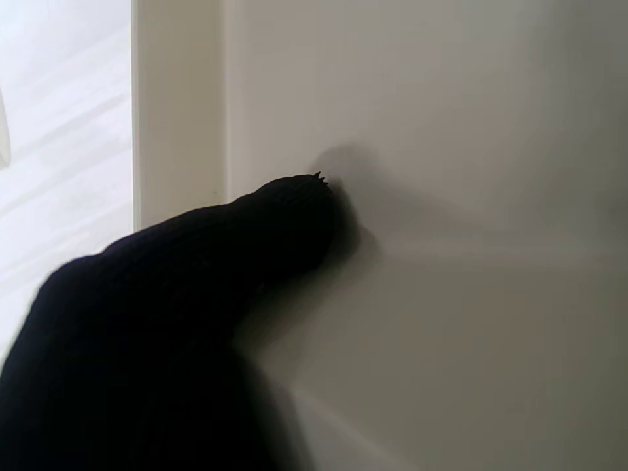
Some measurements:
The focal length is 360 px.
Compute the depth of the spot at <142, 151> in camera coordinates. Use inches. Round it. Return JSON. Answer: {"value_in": 6}
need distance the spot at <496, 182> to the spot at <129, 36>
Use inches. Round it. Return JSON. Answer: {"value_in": 9}
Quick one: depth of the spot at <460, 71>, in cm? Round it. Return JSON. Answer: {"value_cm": 9}
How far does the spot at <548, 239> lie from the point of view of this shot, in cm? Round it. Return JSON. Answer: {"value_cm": 8}
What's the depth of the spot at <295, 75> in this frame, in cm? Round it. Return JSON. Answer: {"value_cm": 13}
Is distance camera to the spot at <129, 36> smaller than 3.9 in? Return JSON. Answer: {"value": false}
